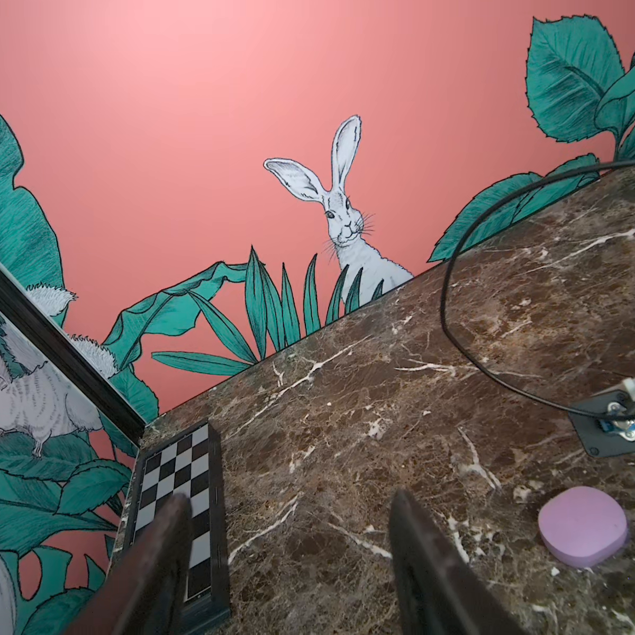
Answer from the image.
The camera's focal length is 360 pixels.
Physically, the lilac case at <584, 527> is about 6.1 centimetres in length.
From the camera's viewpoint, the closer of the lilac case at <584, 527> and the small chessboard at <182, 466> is the lilac case.
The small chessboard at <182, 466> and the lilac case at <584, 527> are 44.6 centimetres apart.
